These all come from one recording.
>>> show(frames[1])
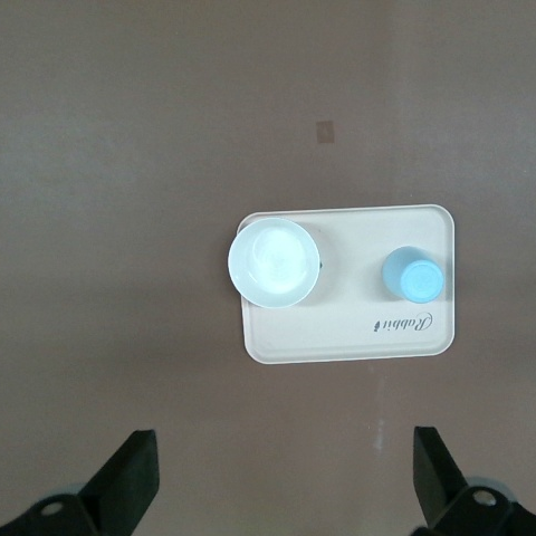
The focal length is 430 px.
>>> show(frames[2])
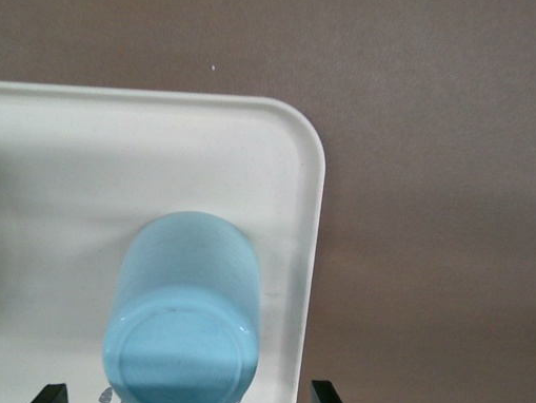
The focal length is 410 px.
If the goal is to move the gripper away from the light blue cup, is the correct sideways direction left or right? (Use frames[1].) Left
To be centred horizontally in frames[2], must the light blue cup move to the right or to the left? Right
